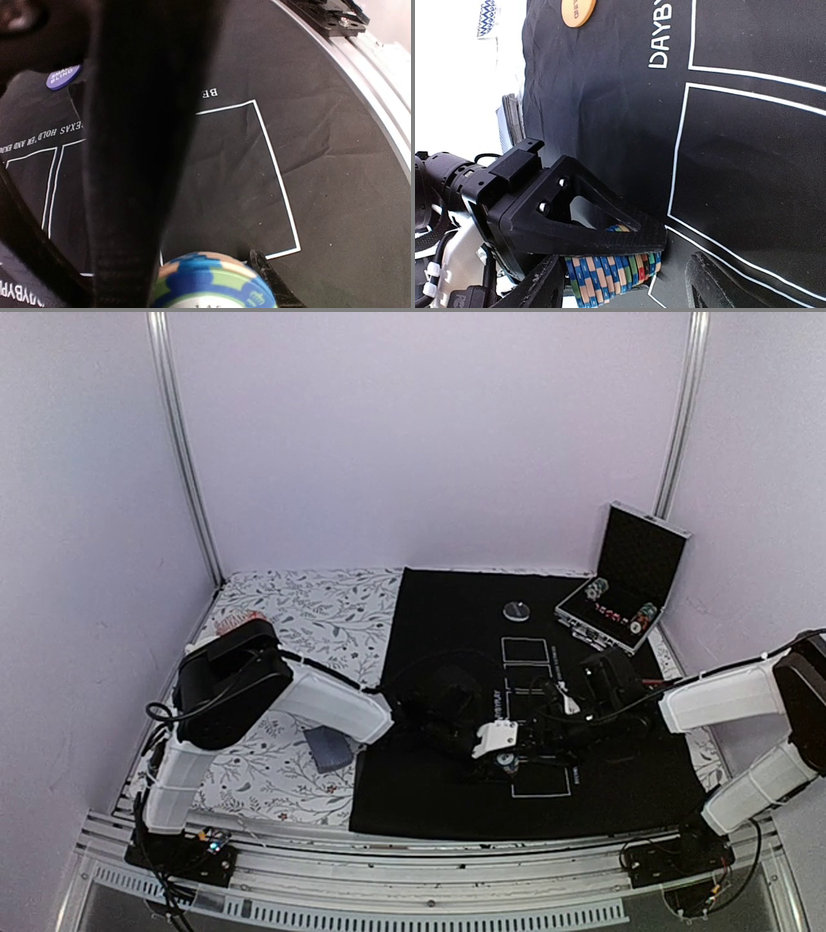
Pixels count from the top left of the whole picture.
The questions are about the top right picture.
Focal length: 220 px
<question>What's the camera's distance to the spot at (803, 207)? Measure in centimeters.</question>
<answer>6.0 cm</answer>
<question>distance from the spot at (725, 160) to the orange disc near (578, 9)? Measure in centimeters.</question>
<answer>14.7 cm</answer>
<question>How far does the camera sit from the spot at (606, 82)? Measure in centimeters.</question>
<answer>13.6 cm</answer>
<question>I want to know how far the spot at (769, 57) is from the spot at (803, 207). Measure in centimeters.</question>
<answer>5.6 cm</answer>
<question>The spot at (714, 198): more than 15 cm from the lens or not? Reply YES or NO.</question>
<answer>NO</answer>
